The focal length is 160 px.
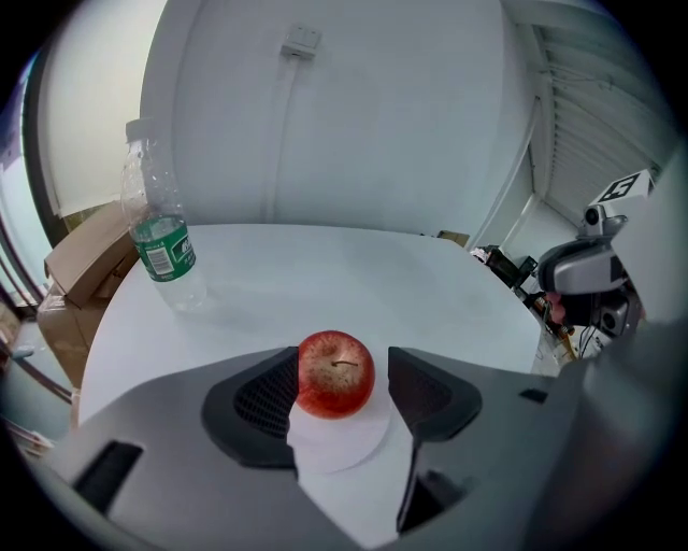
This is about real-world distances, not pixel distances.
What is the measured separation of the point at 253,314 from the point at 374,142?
0.584 meters

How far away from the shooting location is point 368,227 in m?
0.676

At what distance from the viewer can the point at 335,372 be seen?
0.117 metres

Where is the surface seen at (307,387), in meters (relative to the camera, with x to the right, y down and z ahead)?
(-0.029, 0.090, 0.111)

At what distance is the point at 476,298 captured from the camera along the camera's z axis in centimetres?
38.7

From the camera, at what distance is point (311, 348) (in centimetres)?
13.0

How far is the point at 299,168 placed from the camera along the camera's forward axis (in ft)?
1.341

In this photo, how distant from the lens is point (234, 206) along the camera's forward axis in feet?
1.283

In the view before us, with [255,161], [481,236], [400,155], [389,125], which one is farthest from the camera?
[481,236]

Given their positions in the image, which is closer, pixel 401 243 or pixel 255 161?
pixel 255 161

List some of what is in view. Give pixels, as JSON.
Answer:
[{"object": "small white plate", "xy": [338, 437]}, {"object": "water bottle", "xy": [161, 242]}]

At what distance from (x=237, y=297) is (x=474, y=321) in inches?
18.91

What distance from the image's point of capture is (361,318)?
9.90 inches

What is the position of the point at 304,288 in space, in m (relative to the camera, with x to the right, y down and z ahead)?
(-0.067, 0.026, 0.269)

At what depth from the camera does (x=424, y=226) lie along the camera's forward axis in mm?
869

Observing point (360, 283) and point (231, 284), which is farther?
point (360, 283)

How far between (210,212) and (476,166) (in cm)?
135.4

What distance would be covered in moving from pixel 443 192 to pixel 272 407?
3.366 ft
